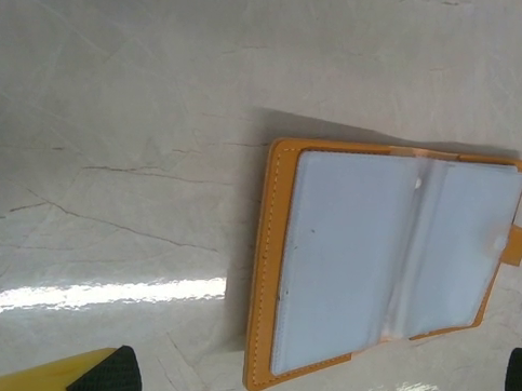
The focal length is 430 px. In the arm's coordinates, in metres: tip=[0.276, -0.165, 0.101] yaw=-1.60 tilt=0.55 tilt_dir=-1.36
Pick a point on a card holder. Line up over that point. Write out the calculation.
Card holder: pixel (384, 239)
Going straight down, the gripper lands at: (207, 242)
Error right in the image ≈ 0.076 m
Error up in the image ≈ -0.010 m
Image right, in the arm's axes = (cos(yaw), sin(yaw)) = (cos(-1.60), sin(-1.60)) = (-0.029, -1.000)
Image up, in the arm's axes = (-sin(yaw), cos(yaw)) = (1.000, -0.029)
Move = error right * image right + error up * image up = 0.076 * (-0.029, -1.000) + (-0.010) * (1.000, -0.029) = (-0.012, -0.076) m
Goal = tip + move = (0.276, -0.165) + (-0.012, -0.076) = (0.264, -0.241) m
Distance to move = sqrt((-0.012)^2 + (-0.076)^2) = 0.077 m
Lined up to begin with (within 0.02 m)? 0.077 >= 0.02, so no
